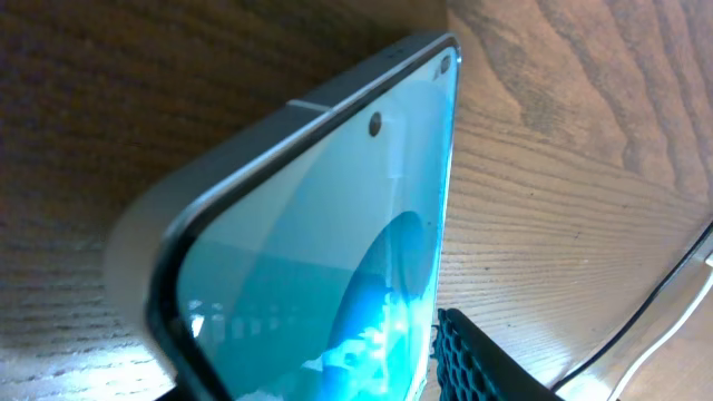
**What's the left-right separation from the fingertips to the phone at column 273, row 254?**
0.013m left.

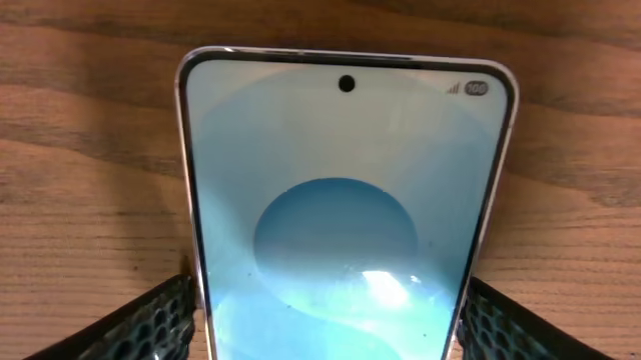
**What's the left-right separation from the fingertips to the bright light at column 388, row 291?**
0.018m right.

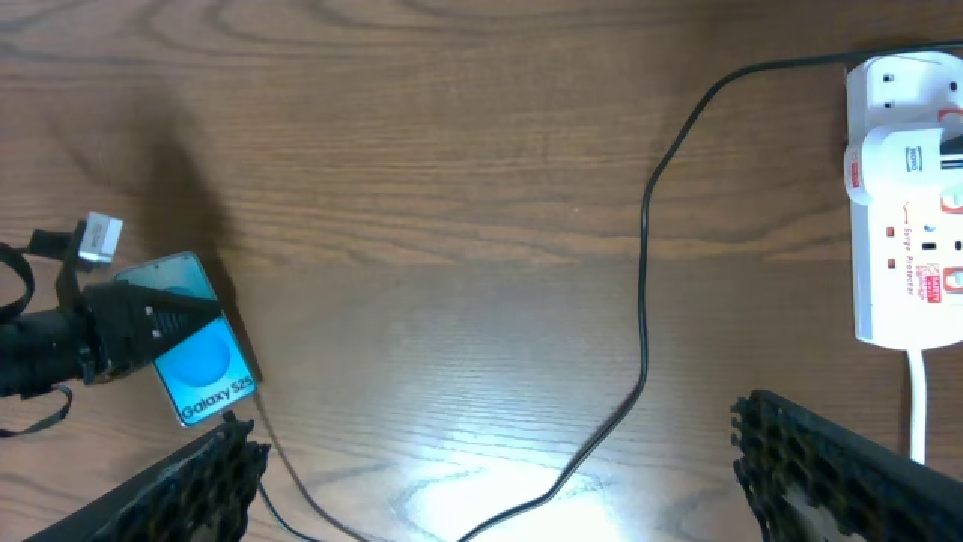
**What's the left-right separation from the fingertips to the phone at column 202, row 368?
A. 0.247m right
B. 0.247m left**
B. 0.247m left

